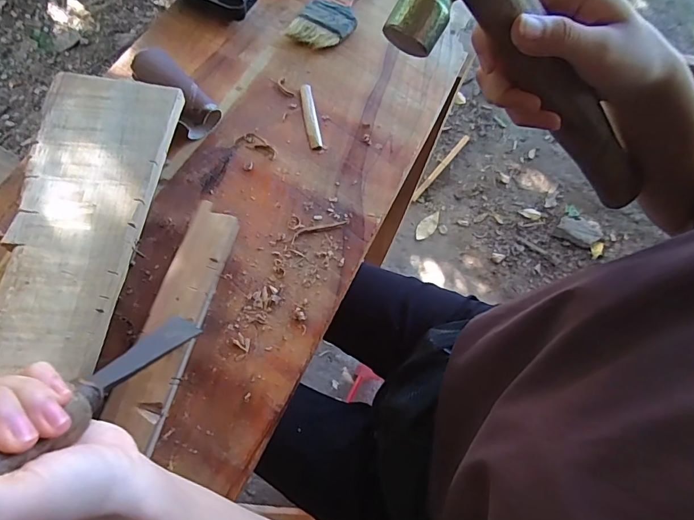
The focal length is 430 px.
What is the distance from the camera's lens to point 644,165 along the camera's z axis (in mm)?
387

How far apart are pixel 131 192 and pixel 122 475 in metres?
0.206

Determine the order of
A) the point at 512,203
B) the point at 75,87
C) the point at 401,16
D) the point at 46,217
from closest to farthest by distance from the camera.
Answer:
the point at 401,16
the point at 46,217
the point at 75,87
the point at 512,203

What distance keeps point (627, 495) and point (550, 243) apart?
4.174ft

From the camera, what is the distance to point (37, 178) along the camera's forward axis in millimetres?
303

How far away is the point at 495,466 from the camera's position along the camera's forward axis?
27.7 centimetres

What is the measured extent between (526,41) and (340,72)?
0.252 m

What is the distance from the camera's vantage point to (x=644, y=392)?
0.751 ft

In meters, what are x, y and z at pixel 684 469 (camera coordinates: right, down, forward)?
(0.139, 0.087, 0.198)

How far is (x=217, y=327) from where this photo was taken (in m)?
0.339

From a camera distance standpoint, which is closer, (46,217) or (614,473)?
(614,473)

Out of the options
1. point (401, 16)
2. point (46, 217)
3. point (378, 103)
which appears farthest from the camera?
point (378, 103)

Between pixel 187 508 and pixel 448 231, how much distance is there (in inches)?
49.65

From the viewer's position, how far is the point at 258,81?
43.8 centimetres

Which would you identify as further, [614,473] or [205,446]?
[205,446]

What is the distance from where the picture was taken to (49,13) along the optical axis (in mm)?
1643

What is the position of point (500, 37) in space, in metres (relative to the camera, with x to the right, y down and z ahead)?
(0.085, -0.125, 0.249)

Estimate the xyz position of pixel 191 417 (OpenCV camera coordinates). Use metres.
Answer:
(-0.116, 0.117, 0.310)

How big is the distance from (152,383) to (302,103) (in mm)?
295

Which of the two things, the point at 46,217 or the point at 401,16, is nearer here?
the point at 401,16

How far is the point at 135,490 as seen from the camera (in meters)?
0.188

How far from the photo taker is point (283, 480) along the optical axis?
526 millimetres

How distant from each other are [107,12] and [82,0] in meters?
0.143
